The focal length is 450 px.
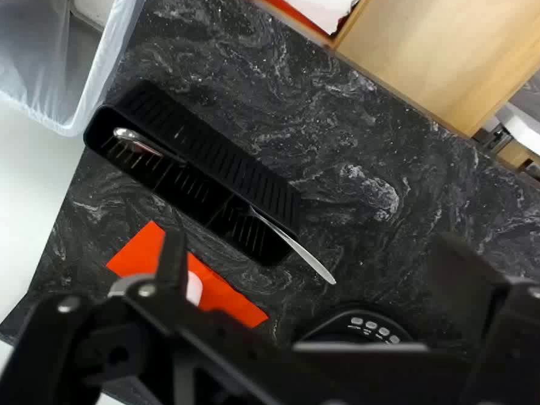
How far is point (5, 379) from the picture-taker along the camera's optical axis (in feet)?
0.262

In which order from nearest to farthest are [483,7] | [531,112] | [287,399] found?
1. [287,399]
2. [483,7]
3. [531,112]

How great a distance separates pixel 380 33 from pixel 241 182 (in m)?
0.296

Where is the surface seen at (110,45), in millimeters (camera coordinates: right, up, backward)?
(-212, 208, -575)

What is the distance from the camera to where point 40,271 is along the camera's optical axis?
0.748 metres

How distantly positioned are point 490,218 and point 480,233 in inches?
0.95

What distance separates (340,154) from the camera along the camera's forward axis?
555 millimetres

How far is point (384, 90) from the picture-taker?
0.510 meters

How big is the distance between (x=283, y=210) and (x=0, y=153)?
78.0 centimetres

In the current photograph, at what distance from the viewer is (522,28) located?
59.0 centimetres

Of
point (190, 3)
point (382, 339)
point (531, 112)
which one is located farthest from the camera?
point (531, 112)

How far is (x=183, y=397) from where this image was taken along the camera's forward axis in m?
0.097

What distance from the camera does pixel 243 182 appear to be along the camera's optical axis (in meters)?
0.506

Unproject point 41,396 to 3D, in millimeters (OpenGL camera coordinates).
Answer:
(-41, -35, -77)

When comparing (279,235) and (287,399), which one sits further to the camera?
(279,235)

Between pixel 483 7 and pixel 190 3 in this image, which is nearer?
pixel 190 3

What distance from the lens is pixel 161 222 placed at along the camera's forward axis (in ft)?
2.173

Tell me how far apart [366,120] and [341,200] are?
0.365 ft

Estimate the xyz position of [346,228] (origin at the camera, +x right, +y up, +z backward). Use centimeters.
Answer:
(10.1, -3.4, -60.7)

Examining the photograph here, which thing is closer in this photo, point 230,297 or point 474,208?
point 474,208

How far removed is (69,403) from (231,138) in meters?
0.505

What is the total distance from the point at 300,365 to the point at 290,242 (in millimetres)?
419

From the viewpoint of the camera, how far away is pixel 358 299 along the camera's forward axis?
2.183ft
